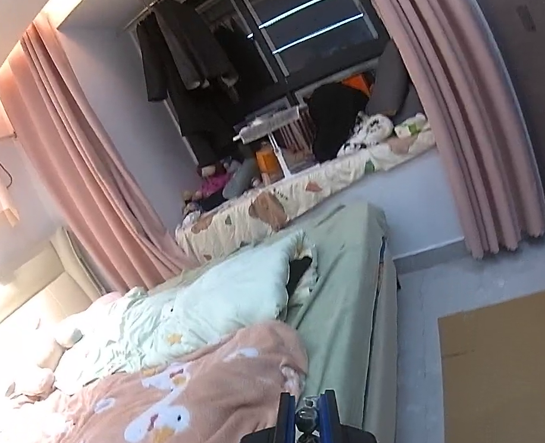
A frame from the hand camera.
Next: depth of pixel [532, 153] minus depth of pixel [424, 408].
About 0.40 m further away.
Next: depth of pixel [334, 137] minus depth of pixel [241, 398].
About 1.36 m further away.
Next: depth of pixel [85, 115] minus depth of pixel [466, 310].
About 0.68 m further away.
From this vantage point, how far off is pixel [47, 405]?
About 1.12 m from the camera.
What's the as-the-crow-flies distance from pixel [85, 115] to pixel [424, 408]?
It's about 2.29 m.
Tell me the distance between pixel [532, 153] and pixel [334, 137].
It comes to 1.04 m.
